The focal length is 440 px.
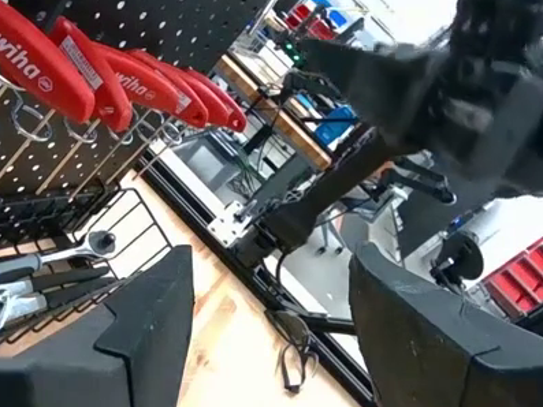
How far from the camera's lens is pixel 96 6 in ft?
0.839

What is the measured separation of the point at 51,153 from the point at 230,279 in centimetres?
43.9

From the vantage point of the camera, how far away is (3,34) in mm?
184

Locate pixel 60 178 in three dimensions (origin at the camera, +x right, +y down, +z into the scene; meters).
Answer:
(-0.193, -0.023, 0.389)

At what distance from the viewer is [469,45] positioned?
11.07 inches

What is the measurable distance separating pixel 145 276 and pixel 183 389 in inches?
18.14

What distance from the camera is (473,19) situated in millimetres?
281

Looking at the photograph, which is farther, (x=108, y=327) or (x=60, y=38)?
(x=60, y=38)

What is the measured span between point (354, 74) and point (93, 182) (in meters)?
0.291

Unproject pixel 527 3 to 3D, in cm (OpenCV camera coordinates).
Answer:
(14.6, -11.5, 26.2)

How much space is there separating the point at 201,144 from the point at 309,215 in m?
2.594

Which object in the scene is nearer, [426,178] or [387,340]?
[387,340]

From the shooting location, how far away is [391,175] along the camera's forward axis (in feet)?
6.988

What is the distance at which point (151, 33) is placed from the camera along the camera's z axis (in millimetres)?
312

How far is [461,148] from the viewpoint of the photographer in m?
0.255

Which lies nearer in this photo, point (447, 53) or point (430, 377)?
point (430, 377)

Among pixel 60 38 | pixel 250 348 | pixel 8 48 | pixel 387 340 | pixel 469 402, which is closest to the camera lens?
pixel 469 402

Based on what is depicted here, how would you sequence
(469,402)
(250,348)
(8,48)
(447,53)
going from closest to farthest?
(469,402), (8,48), (447,53), (250,348)

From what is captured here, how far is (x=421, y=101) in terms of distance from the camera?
0.275 m

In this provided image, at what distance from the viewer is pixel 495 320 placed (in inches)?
2.84

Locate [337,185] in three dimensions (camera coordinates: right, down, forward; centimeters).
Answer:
(9.6, -2.8, 66.9)

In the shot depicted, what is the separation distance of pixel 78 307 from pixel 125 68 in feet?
0.962

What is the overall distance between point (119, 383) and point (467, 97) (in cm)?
25.8
